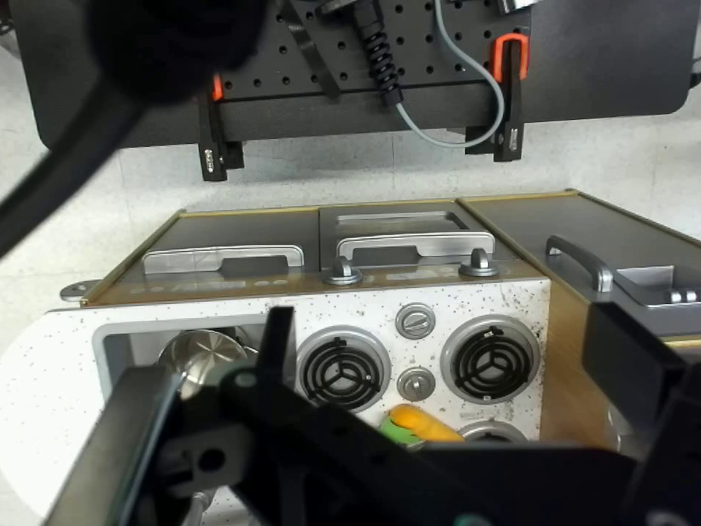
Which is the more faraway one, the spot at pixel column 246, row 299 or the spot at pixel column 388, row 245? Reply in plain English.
the spot at pixel column 388, row 245

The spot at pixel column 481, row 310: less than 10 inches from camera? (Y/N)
N

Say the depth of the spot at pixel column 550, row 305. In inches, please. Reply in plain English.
27.6 inches.

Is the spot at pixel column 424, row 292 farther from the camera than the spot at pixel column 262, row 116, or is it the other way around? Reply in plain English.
That would be the spot at pixel column 424, row 292.

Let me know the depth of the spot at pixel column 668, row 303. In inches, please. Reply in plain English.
That's 24.3 inches.

